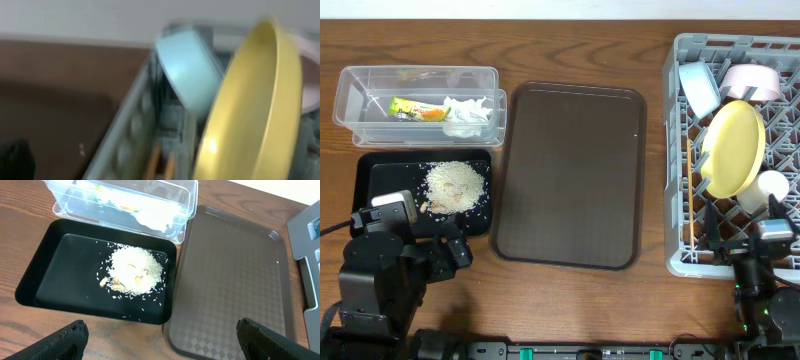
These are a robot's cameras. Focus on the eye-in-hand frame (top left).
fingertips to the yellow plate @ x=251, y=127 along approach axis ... 6 in
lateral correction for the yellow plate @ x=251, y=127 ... Right
